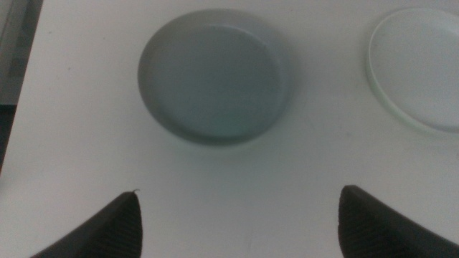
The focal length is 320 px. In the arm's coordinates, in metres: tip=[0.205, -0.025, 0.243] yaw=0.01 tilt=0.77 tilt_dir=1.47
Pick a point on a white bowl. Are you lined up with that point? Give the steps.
White bowl: at (420, 64)
Where the gripper would land if it went straight down: (217, 241)
Offset right in the picture ≈ 0.270 m
Offset up in the picture ≈ 0.209 m
Picture right, in the arm's axes = (cos(yaw), sin(yaw)) = (cos(0.01), sin(0.01)) = (1.000, 0.010)
Picture up, in the arm's axes = (-sin(yaw), cos(yaw)) = (-0.010, 1.000)
Move = offset right × picture right + offset up × picture up = 0.270 × (1.000, 0.010) + 0.209 × (-0.010, 1.000) = (0.268, 0.212) m
Goal = tip + move = (0.205, -0.025) + (0.268, 0.212) = (0.473, 0.187) m
Distance to move = √(0.268² + 0.212²) = 0.342 m
Lined up (within 0.02 m)? 0.342 ≥ 0.02, so no
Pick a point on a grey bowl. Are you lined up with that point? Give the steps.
Grey bowl: at (214, 75)
Where the gripper would land if it went straight down: (217, 241)
Offset right in the picture ≈ 0.001 m
Offset up in the picture ≈ 0.192 m
Picture right, in the arm's axes = (cos(yaw), sin(yaw)) = (cos(0.01), sin(0.01)) = (1.000, 0.010)
Picture up, in the arm's axes = (-sin(yaw), cos(yaw)) = (-0.010, 1.000)
Move = offset right × picture right + offset up × picture up = 0.001 × (1.000, 0.010) + 0.192 × (-0.010, 1.000) = (-0.001, 0.192) m
Goal = tip + move = (0.205, -0.025) + (-0.001, 0.192) = (0.204, 0.167) m
Distance to move = √((-0.001)² + 0.192²) = 0.192 m
Lined up (within 0.02 m)? 0.192 ≥ 0.02, so no
